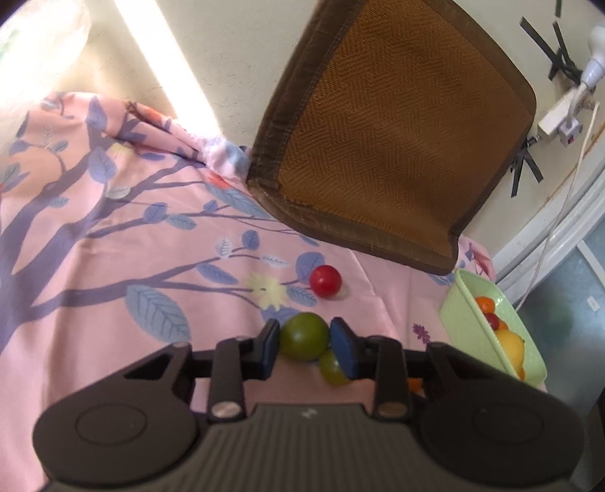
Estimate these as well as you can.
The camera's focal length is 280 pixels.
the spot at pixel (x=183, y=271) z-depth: 0.164 m
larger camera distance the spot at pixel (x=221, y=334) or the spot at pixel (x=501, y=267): The spot at pixel (x=501, y=267)
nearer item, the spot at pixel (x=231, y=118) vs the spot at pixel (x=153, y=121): The spot at pixel (x=153, y=121)
